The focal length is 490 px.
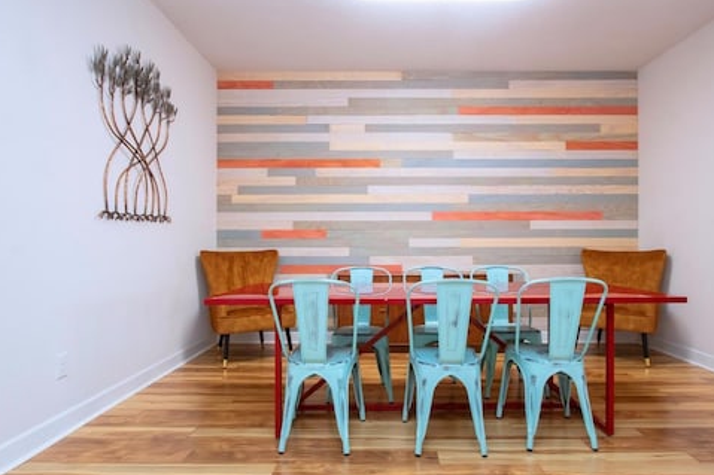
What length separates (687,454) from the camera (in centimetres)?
222

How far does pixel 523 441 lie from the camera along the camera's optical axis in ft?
7.97

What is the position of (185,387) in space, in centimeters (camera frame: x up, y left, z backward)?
(-103, 117, -348)

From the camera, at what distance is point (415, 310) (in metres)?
4.34

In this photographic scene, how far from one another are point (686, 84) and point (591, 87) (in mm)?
907

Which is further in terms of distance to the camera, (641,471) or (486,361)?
(486,361)

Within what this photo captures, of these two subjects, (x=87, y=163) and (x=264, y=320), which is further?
(x=264, y=320)

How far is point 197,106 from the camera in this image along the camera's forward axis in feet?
14.8

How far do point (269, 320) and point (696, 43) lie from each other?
4205 millimetres

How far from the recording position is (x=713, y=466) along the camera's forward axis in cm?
210

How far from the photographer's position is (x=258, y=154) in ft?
16.2

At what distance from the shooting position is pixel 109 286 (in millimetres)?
3053

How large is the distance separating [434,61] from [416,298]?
292cm

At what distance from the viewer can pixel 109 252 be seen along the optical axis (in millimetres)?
3061

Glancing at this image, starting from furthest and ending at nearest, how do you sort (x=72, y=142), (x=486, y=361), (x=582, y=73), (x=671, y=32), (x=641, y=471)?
(x=582, y=73) → (x=671, y=32) → (x=486, y=361) → (x=72, y=142) → (x=641, y=471)

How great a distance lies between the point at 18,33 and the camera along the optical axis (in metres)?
2.33

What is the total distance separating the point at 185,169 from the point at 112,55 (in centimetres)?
129

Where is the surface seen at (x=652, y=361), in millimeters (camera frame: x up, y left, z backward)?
(-1049, -2507, -4039)

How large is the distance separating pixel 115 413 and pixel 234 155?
2.71m

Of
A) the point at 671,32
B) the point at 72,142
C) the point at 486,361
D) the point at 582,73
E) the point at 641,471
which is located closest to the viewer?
the point at 641,471

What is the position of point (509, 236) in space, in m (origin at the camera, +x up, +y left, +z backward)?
(0.02, -1.51, -4.79)

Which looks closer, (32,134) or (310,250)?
(32,134)

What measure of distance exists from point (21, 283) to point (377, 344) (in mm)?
1853
